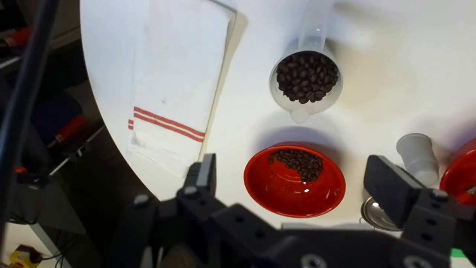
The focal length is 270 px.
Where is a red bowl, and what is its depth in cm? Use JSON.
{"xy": [282, 197], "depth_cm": 51.8}
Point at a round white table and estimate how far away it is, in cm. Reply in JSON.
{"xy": [238, 123], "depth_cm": 47.8}
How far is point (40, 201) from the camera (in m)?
0.61
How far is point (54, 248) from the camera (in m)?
1.16
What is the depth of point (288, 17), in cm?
35.8
